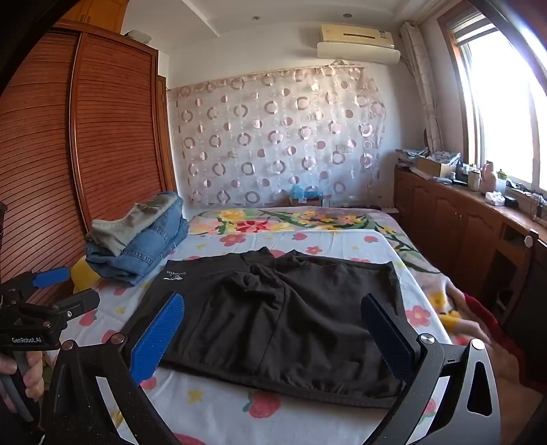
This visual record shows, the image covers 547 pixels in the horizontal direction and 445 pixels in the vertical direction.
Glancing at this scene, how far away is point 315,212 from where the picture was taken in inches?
60.04

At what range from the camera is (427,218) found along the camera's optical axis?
1.517 m

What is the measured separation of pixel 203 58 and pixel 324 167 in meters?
1.854

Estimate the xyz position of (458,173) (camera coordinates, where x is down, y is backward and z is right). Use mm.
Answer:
(-539, -1336, 1536)

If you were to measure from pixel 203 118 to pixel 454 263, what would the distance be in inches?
103.86

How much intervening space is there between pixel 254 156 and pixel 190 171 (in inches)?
28.94

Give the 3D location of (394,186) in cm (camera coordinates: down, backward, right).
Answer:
(-54.6, -207.2, 126.8)

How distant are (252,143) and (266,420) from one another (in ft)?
7.672

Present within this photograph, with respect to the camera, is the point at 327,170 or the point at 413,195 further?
the point at 327,170

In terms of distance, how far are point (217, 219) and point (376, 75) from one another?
2111 mm

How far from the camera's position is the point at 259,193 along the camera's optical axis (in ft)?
7.786

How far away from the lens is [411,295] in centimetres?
25.8

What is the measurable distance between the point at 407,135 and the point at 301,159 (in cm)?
119.5

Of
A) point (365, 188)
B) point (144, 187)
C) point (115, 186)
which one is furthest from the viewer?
point (365, 188)

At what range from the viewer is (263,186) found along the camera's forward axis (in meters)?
2.341

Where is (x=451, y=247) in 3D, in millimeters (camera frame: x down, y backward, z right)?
(62, -1220, 1251)

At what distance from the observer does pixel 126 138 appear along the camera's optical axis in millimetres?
942

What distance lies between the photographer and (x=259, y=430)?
0.128m

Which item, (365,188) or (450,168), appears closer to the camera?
(450,168)

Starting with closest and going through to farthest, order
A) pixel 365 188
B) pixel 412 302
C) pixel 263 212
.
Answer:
pixel 412 302, pixel 263 212, pixel 365 188

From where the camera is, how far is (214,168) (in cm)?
229.9

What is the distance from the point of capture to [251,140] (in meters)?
2.167
